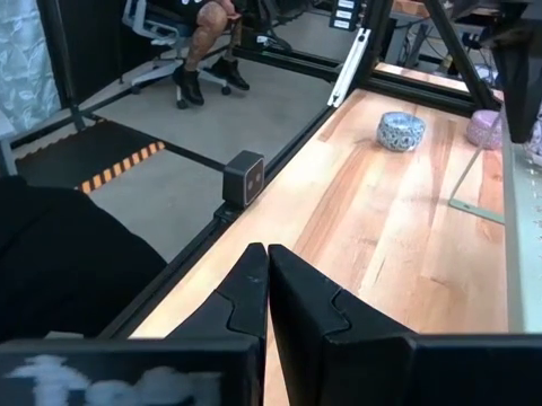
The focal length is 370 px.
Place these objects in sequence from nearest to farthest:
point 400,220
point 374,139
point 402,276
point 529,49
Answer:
point 529,49 < point 402,276 < point 400,220 < point 374,139

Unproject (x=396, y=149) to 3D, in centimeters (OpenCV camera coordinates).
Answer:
(17.7, -7.6, 54.0)

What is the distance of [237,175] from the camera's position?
1.223ft

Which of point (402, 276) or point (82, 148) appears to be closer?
point (402, 276)

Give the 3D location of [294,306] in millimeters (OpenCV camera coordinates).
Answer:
(5, 21, 76)

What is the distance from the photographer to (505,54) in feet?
0.892

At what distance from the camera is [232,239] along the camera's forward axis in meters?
0.369

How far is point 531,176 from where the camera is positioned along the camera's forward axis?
0.877 feet

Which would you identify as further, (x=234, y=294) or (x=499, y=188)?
(x=499, y=188)

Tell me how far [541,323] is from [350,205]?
0.273 meters

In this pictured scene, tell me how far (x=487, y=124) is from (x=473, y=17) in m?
0.343

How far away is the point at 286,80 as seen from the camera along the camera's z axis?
2866 mm

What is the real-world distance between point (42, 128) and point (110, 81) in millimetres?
676

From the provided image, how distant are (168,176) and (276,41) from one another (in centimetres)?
113.8

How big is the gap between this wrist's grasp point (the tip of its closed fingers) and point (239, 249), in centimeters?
25.5

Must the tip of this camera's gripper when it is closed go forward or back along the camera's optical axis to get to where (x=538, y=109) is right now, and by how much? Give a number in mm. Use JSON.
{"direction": "forward", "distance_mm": 144}

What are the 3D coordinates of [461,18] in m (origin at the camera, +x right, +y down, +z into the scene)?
(0.137, -0.134, 0.277)

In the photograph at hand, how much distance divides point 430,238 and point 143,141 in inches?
73.14

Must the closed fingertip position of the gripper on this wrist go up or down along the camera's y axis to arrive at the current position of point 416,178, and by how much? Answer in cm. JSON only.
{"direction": "up", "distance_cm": 5.0}

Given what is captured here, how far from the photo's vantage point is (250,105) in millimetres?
2475

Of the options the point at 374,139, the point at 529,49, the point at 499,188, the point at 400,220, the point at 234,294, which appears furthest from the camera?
the point at 374,139

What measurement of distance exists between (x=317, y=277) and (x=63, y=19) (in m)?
2.379

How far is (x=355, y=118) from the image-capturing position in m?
0.616

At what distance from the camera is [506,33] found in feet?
0.828

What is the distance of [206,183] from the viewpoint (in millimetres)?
1765

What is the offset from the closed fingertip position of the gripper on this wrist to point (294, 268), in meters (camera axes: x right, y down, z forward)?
(0.005, -0.003, -0.023)

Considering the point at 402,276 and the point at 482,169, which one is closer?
the point at 402,276
